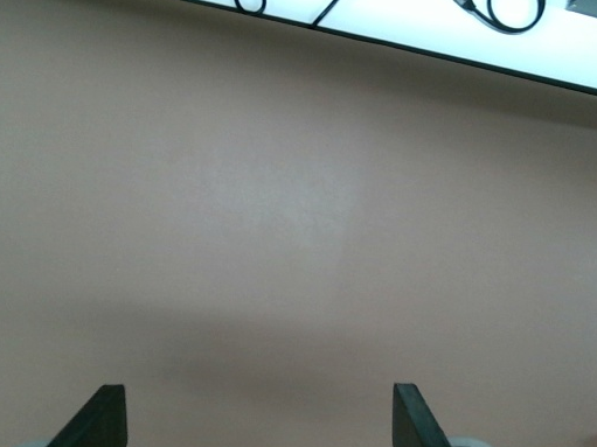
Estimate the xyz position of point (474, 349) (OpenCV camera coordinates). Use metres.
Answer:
(0.233, 0.167, 0.602)

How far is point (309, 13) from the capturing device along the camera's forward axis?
0.604 meters

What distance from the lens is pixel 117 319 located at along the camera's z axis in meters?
0.563

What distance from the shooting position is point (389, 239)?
0.601 meters

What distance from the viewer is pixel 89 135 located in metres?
0.573

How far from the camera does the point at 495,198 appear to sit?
2.027ft

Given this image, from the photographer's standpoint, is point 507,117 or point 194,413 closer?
point 194,413

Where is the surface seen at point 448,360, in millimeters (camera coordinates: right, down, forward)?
(196, 180, 598)

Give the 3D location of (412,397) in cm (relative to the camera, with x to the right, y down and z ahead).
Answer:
(3.5, 5.3, 13.7)

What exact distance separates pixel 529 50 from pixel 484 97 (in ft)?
0.313

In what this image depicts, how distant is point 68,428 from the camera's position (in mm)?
119

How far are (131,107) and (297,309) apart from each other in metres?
0.338

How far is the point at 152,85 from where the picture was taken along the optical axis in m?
0.584

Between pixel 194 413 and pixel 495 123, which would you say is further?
pixel 495 123

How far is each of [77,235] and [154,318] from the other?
5.64 inches

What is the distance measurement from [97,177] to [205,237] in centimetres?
15.7

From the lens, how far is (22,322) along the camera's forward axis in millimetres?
552

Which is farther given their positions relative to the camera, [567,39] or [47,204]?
[567,39]

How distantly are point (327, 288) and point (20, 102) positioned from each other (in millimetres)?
462

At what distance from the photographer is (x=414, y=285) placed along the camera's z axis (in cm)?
60.0

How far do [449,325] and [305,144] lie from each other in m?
0.305
